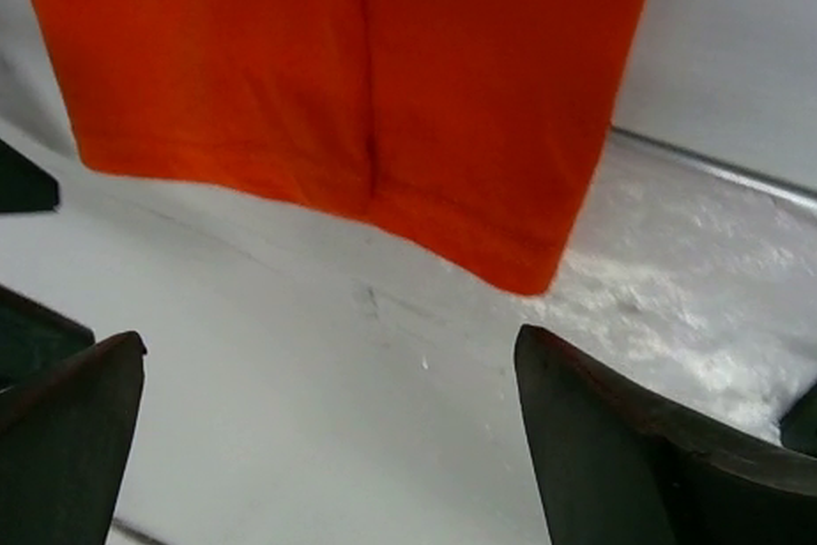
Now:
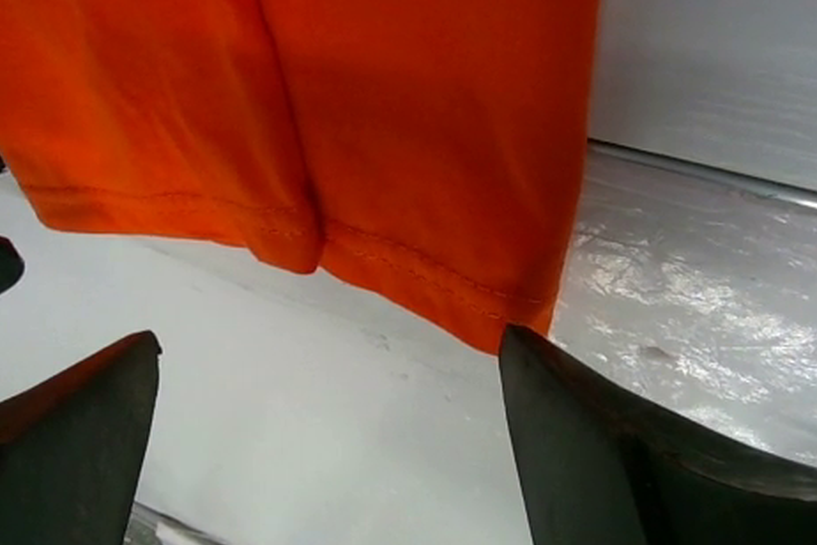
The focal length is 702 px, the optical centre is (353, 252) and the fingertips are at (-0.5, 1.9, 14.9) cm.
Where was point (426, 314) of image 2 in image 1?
[454, 258]
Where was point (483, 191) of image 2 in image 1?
[523, 158]
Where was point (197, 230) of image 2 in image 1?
[252, 180]
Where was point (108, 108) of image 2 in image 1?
[199, 64]
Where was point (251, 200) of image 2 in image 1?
[317, 152]
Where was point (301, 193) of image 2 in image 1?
[365, 151]
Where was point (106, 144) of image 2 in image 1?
[183, 95]
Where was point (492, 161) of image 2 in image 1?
[534, 134]
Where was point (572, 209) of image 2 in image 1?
[588, 180]
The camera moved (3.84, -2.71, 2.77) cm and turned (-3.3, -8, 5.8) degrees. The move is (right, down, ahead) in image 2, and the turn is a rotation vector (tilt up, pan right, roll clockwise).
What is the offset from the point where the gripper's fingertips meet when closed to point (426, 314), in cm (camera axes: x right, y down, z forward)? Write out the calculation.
Same point in image 1: (454, 258)
Lens distortion: small
Corrected for the turn = (454, 258) rotated by (3.3, 8, -5.8) degrees = (555, 201)
Parallax in x = 555 - 426 = 129 px
Pixels from centre = 555 - 353 = 202 px
Depth = (focal length × move right - pixels from centre × move ahead) / parallax = (702 × 3.84 - 202 × 2.77) / 129 = (2695.68 - 559.54) / 129 = 2136.14 / 129 = 16.6 cm
Right of the camera = (x - centre x) × depth / focal length = (426 - 353) × 16.6 / 702 = 1.7 cm
Down from the camera = (y - centre y) × depth / focal length = (314 - 252) × 16.6 / 702 = 1.5 cm
Offset = (right, down, depth) - fingertips = (1.7, 1.5, 16.6) - (-0.5, 1.9, 14.9) = (2.2, -0.4, 1.7) cm
If I closed now, would that point be between the fingertips? maybe
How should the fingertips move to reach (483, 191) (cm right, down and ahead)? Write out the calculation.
Same point in image 1: (523, 158)
Lens distortion: small
Corrected for the turn = (523, 158) rotated by (3.3, 8, -5.8) degrees = (620, 88)
Parallax in x = 620 - 483 = 137 px
Pixels from centre = 620 - 353 = 267 px
Depth = (focal length × move right - pixels from centre × move ahead) / parallax = (702 × 3.84 - 267 × 2.77) / 137 = (2695.68 - 739.59) / 137 = 1956.09 / 137 = 14.3 cm
Right of the camera = (x - centre x) × depth / focal length = (483 - 353) × 14.3 / 702 = 2.6 cm
Down from the camera = (y - centre y) × depth / focal length = (191 - 252) × 14.3 / 702 = -1.2 cm
Offset = (right, down, depth) - fingertips = (2.6, -1.2, 14.3) - (-0.5, 1.9, 14.9) = (3.1, -3.1, -0.6) cm
If I closed now, would that point be between the fingertips? no
